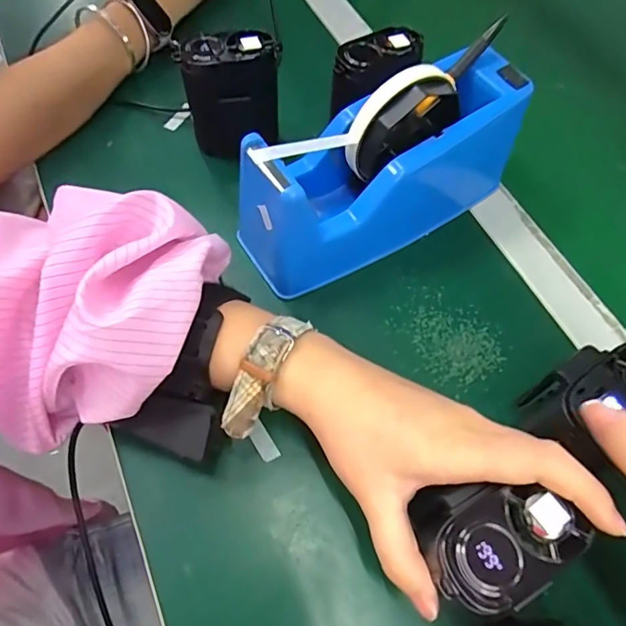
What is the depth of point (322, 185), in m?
0.297
